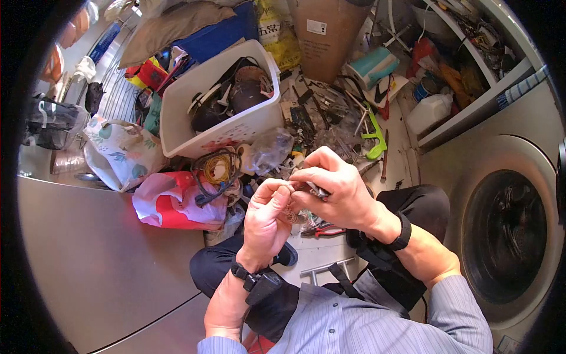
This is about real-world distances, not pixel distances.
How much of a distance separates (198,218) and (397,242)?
560mm

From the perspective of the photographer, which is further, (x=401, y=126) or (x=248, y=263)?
(x=401, y=126)

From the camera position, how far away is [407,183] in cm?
72.5

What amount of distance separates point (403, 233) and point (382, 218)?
48 millimetres

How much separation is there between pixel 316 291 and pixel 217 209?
18.25 inches

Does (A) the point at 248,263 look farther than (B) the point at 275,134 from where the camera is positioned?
No

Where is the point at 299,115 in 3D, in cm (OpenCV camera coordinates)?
(2.2, -32.7, 84.0)

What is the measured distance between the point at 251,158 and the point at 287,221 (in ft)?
1.36

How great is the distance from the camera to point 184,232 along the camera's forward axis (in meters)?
0.72

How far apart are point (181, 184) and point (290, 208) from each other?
39.4cm

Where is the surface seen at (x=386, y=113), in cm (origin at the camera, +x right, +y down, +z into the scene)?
(44.1, -33.6, 75.4)

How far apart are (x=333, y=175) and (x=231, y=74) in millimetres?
782

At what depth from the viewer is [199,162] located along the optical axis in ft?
2.45

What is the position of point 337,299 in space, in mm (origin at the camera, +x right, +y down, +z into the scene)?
(93, 254, 331)

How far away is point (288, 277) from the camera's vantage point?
76.1 centimetres

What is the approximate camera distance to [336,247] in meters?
0.77

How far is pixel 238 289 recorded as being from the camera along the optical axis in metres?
0.26

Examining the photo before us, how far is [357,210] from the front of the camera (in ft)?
0.76

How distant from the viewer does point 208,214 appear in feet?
1.95

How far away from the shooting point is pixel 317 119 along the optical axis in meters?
0.80
